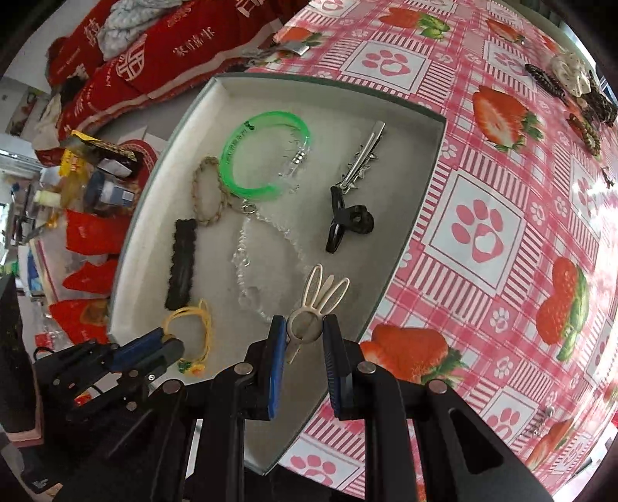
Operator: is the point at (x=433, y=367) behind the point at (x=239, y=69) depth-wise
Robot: no
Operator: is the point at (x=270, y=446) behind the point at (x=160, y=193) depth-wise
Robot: no
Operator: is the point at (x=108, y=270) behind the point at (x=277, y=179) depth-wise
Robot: yes
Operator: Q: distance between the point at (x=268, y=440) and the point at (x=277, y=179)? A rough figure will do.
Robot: roughly 205 millimetres
